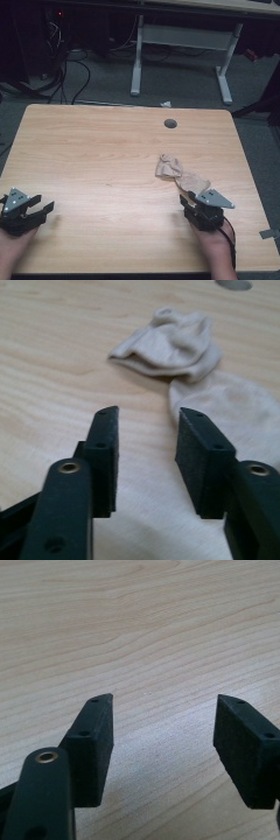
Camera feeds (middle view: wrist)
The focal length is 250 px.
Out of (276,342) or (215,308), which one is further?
(215,308)

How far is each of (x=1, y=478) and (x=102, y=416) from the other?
0.293ft

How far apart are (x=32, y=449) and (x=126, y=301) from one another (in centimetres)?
21.5

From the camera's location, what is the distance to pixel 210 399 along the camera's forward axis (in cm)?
17.2

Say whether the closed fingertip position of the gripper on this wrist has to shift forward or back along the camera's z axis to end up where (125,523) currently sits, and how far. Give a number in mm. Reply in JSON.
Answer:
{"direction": "forward", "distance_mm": 20}

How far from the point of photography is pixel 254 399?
0.578ft

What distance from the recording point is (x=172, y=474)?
0.504 ft

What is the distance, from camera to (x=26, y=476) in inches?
5.72

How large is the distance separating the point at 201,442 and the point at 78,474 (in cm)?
3.8

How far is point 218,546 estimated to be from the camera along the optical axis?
0.129 m

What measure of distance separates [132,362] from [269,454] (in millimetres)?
126

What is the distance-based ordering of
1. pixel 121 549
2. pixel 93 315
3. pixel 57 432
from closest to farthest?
pixel 121 549
pixel 57 432
pixel 93 315

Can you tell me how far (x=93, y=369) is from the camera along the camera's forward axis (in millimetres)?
212

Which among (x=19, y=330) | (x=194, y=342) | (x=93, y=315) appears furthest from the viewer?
(x=93, y=315)

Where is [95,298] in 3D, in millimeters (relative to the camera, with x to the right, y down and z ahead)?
(-53, -144, 296)

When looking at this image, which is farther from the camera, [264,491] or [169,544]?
[169,544]

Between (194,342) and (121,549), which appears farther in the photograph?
(194,342)

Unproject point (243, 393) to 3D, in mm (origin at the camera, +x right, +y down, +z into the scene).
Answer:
(72, -18, 181)

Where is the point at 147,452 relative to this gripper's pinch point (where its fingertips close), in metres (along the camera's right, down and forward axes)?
(0.001, 0.014, 0.050)

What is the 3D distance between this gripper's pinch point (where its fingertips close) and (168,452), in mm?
55

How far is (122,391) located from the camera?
197mm

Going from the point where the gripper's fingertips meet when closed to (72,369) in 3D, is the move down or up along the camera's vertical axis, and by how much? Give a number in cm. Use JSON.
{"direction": "up", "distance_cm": 4.9}

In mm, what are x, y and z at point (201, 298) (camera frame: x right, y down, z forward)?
(74, -149, 312)

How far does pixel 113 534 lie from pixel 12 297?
0.292m

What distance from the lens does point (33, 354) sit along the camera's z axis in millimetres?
221

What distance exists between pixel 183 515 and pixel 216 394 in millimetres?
84

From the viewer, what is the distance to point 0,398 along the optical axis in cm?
18.4
